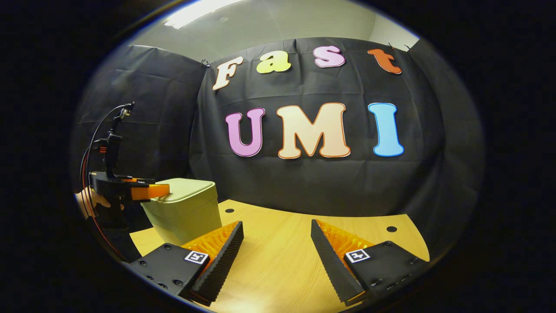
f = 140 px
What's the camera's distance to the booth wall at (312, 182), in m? Somewhere near 0.686 m.
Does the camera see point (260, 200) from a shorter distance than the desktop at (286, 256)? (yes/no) no
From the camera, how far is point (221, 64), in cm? Roughly 85.4 cm from the viewpoint.
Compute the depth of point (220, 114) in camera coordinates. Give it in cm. Approximately 87.1 cm.
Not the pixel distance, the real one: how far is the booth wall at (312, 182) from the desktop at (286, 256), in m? About 0.429 m apart.
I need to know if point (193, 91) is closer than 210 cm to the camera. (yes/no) yes
